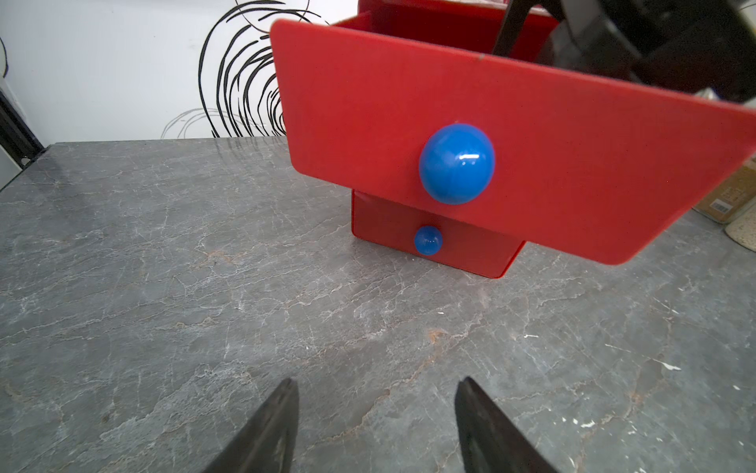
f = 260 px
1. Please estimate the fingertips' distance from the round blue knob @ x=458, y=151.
roughly 0.09 m
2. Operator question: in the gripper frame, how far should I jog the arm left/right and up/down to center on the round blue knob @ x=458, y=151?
right by 0.03 m and up by 0.07 m
